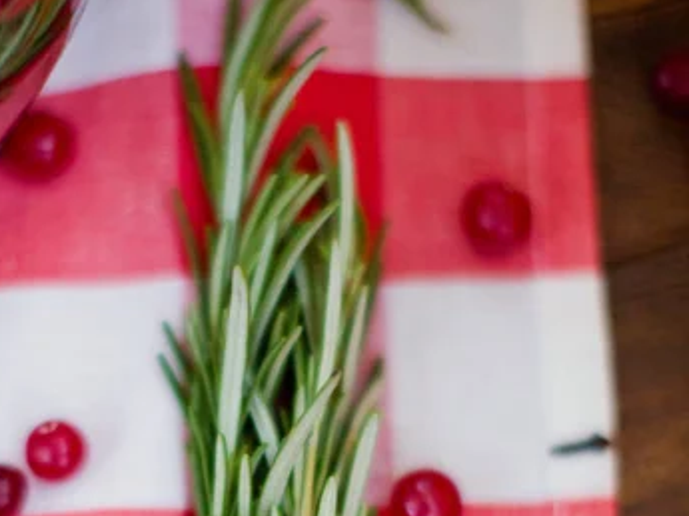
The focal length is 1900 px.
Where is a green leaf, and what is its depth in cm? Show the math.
Location: (234, 363)
Edges: (228, 449), (238, 269)
Size in pixels = √((238 - 228)² + (449 - 269)²) = 180 px
Actual size ≈ 3.1 cm
Distance = focal length × actual size / size in pixels = 1900 × 3.1 / 180 = 32.7 cm
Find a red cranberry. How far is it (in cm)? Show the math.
Location: (496, 217)
Edges: (482, 181), (510, 251)
Size in pixels = √((510 - 482)² + (251 - 181)²) = 75 px
Actual size ≈ 1.4 cm
Distance = focal length × actual size / size in pixels = 1900 × 1.4 / 75 = 35.5 cm
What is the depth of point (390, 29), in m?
0.369
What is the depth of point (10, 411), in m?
0.358
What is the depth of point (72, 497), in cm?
35.4
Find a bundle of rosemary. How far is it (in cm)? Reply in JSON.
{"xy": [276, 443], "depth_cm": 33.0}
